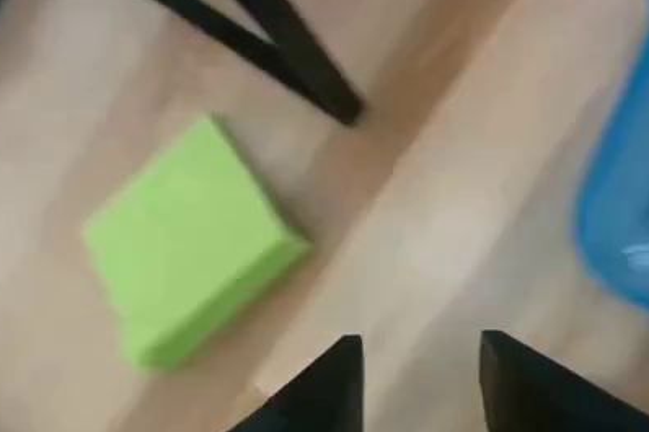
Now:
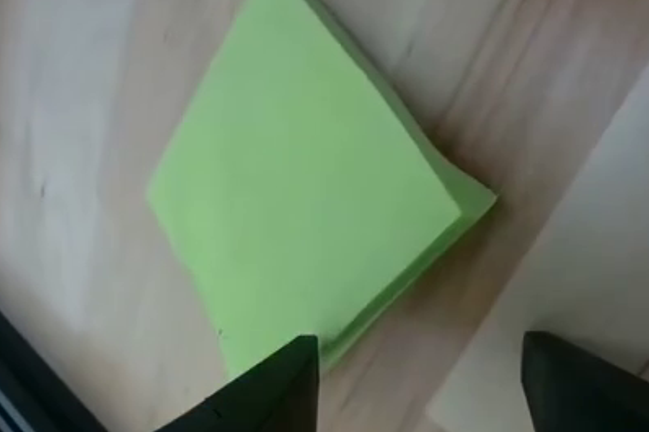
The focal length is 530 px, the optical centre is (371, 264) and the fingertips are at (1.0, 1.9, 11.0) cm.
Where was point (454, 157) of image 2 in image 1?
[289, 220]
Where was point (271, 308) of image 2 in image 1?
[161, 300]
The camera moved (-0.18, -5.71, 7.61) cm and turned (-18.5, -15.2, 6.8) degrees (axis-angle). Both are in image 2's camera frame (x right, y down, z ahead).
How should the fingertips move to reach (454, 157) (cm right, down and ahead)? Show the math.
Match in image 1: (289, 220)
Lens distortion: small
With the camera's turn undone = (289, 220) rotated by (18.5, 15.2, -6.8) degrees = (415, 39)
Parallax in y = 39 - 157 = -118 px
Pixels from centre = 39 - 264 = -225 px
Depth = (focal length × move down - pixels from centre × move ahead) / parallax = (530 × (-5.71) - (-225) × 7.61) / (-118) = (-3026.3 - (-1712.25)) / (-118) = -1314.05 / (-118) = 11.1 cm
Right of the camera = (x - centre x) × depth / focal length = (454 - 371) × 11.1 / 530 = 1.7 cm
Down from the camera = (y - centre y) × depth / focal length = (157 - 264) × 11.1 / 530 = -2.2 cm
From the fingertips = (right, down, depth) - fingertips = (1.7, -2.2, 11.1) - (1.0, 1.9, 11.0) = (0.7, -4.1, 0.1) cm
Between the fingers? no
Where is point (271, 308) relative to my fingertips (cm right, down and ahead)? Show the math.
Match in image 1: (161, 300)
Lens distortion: small
With the camera's turn undone = (161, 300) rotated by (18.5, 15.2, -6.8) degrees = (305, 144)
Parallax in y = 144 - 308 = -164 px
Pixels from centre = 144 - 264 = -120 px
Depth = (focal length × move down - pixels from centre × move ahead) / parallax = (530 × (-5.71) - (-120) × 7.61) / (-164) = (-3026.3 - (-913.2)) / (-164) = -2113.1 / (-164) = 12.9 cm
Right of the camera = (x - centre x) × depth / focal length = (271 - 371) × 12.9 / 530 = -2.4 cm
Down from the camera = (y - centre y) × depth / focal length = (308 - 264) × 12.9 / 530 = 1.1 cm
From the fingertips = (right, down, depth) - fingertips = (-2.4, 1.1, 12.9) - (1.0, 1.9, 11.0) = (-3.4, -0.8, 1.9) cm
Between the fingers? no
